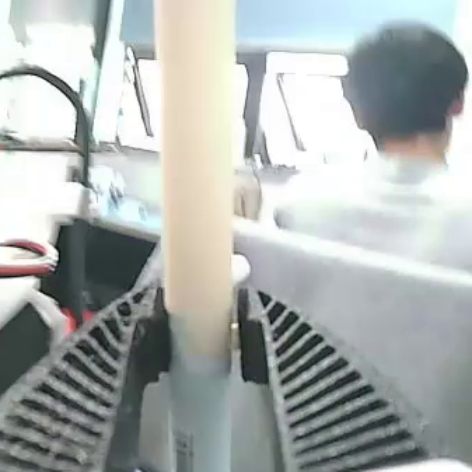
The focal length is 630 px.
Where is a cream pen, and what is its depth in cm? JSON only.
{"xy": [192, 142], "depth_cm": 11.4}
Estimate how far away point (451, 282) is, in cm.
61.5
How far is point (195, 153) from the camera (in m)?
0.114
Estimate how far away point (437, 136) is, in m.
0.914
